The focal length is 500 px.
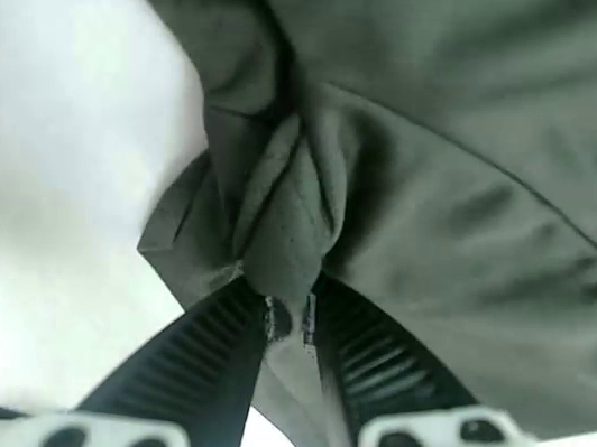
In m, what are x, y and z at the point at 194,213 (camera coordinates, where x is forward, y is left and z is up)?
(0.125, 0.025, 0.003)

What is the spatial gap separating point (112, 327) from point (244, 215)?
0.056 metres

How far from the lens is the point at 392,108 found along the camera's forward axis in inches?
4.46

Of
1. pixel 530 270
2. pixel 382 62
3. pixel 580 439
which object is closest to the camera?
pixel 382 62

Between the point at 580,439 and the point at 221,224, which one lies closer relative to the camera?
the point at 221,224

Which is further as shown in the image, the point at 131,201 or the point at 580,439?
the point at 580,439

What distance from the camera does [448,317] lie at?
5.31 inches

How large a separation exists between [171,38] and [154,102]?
1.5 centimetres

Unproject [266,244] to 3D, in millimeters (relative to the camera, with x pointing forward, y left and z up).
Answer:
(122, 8, -5)

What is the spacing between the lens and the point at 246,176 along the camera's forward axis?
12.1 cm

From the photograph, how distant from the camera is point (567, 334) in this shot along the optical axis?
135mm

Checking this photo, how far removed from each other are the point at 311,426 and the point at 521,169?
0.098 meters

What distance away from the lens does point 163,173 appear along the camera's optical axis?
0.124 metres

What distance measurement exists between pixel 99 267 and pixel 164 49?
0.061 m

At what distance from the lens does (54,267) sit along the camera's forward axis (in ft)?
0.455

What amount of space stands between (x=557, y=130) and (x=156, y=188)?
0.095 m

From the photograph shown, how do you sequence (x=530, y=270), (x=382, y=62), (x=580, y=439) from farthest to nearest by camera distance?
1. (x=580, y=439)
2. (x=530, y=270)
3. (x=382, y=62)

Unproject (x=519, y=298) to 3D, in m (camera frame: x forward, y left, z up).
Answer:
(0.132, -0.058, -0.020)

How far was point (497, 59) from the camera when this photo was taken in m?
0.107

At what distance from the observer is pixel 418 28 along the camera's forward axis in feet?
0.344

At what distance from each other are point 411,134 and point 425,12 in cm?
2.6

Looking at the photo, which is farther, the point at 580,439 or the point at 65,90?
the point at 580,439

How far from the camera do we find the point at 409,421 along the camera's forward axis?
77 millimetres
